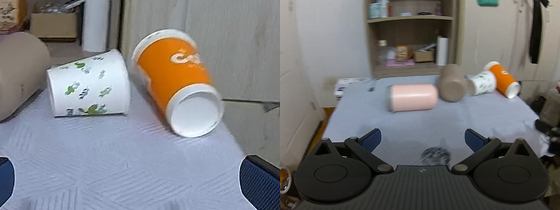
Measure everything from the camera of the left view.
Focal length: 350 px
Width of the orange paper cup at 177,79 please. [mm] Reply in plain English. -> The orange paper cup at 177,79 is roughly 70 millimetres across.
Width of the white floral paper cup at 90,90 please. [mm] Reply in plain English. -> The white floral paper cup at 90,90 is roughly 86 millimetres across.
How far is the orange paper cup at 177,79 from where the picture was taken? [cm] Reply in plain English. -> The distance from the camera to the orange paper cup at 177,79 is 36.8 centimetres.
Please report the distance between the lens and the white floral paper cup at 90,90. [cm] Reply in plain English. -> The distance between the lens and the white floral paper cup at 90,90 is 36.2 centimetres.
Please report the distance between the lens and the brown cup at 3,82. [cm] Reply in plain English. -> The camera sees the brown cup at 3,82 at a depth of 32.8 centimetres.
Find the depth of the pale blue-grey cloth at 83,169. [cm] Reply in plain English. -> In this image, the depth of the pale blue-grey cloth at 83,169 is roughly 30.0 centimetres.
